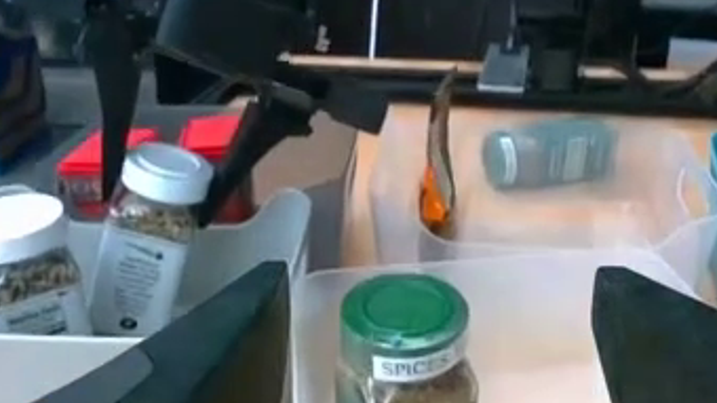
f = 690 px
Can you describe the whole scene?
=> Several open plastic bins sit on a work surface, with jars and other items inside them. Dark gripper fingers reach in from the lower edges, and another black robotic gripper is at the upper left, near one of the jars. The background is dark and blurry.
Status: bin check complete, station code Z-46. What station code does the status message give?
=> Z-46
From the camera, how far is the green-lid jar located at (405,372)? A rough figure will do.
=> Roughly 22 centimeters.
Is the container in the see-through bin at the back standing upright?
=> No, the container in the see-through bin at the back is lying on its side.
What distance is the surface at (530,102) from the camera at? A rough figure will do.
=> Roughly 73 centimeters.
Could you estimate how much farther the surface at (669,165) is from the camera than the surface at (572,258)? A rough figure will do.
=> Roughly 12 centimeters.
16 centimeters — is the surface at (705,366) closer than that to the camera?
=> Yes.
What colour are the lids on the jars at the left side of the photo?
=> The lids on the jars at the left are white.
